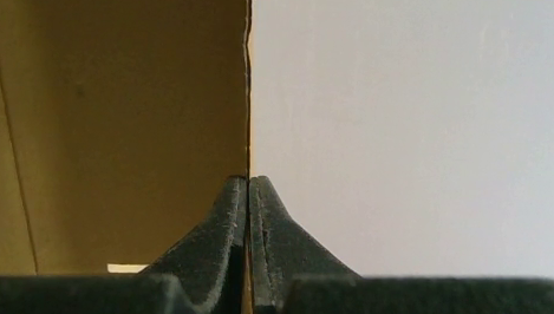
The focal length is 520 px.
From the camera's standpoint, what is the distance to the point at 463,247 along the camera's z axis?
63.6 cm

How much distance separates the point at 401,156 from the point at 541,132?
15.0cm

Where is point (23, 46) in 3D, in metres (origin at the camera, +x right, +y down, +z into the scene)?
(-0.092, -0.040, 0.179)

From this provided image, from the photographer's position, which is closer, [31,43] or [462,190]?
[31,43]

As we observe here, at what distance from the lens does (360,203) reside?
24.64 inches

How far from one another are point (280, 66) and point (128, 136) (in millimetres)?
390

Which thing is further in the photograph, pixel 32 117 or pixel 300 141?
pixel 300 141

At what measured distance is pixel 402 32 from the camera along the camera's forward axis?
54.0 centimetres

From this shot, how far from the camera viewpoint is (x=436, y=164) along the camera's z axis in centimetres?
59.6

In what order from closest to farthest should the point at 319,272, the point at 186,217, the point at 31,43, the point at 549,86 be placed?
1. the point at 319,272
2. the point at 31,43
3. the point at 186,217
4. the point at 549,86

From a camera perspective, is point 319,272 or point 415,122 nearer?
point 319,272

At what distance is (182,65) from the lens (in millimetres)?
184

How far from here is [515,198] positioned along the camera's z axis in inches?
23.75

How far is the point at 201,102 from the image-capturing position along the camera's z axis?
0.187m

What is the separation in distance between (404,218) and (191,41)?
497 millimetres

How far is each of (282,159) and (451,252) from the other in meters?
0.237

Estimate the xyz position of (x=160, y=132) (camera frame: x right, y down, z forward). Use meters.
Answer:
(-0.044, -0.009, 0.191)

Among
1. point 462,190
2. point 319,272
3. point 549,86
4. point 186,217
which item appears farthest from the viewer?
point 462,190

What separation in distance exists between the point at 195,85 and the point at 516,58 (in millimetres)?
457

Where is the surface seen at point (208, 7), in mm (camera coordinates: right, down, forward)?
(-24, -53, 178)

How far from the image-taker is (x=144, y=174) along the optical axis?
19.6cm

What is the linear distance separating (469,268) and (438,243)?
5.2 cm

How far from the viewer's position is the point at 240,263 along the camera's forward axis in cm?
9.1
